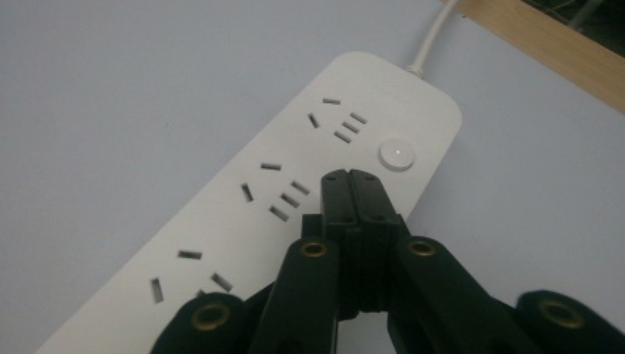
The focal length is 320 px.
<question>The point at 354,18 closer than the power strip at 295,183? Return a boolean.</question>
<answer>false</answer>
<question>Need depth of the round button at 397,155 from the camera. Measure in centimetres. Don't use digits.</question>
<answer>thirteen centimetres</answer>
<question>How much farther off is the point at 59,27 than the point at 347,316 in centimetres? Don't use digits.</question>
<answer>eleven centimetres</answer>
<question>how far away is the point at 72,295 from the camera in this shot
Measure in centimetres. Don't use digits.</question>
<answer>twelve centimetres</answer>
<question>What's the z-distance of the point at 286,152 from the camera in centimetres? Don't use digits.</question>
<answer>thirteen centimetres</answer>
